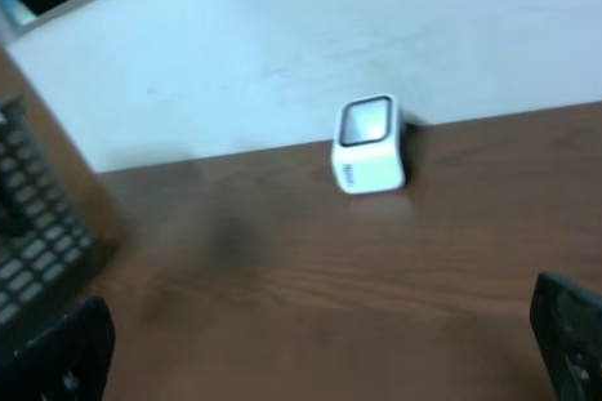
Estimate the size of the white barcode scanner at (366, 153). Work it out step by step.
Actual span ≈ 12.9 cm
Edges: (364, 98), (369, 192)
Apparent span = √((369 - 364)² + (192 - 98)²) = 94 px
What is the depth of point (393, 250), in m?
0.443
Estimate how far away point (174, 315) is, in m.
0.485
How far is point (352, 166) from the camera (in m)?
0.520
